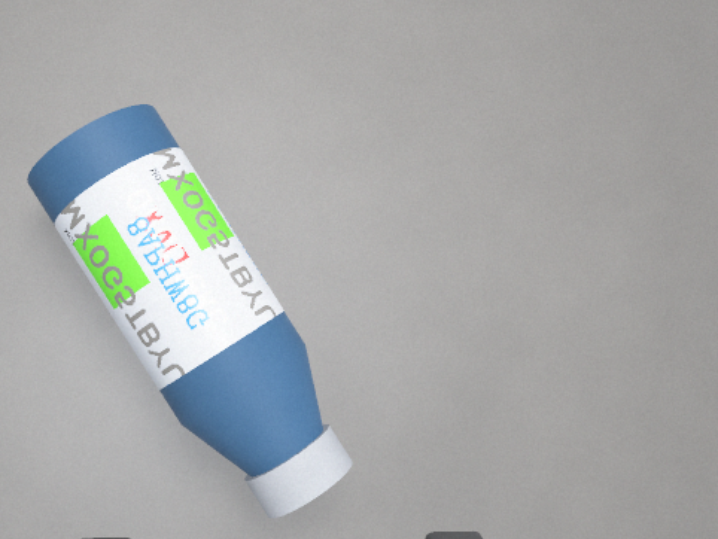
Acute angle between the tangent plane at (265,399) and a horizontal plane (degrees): 21
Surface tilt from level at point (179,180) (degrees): 41
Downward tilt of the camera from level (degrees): 74
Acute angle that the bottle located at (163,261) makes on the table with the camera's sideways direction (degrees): 56
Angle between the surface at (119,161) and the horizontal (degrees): 5
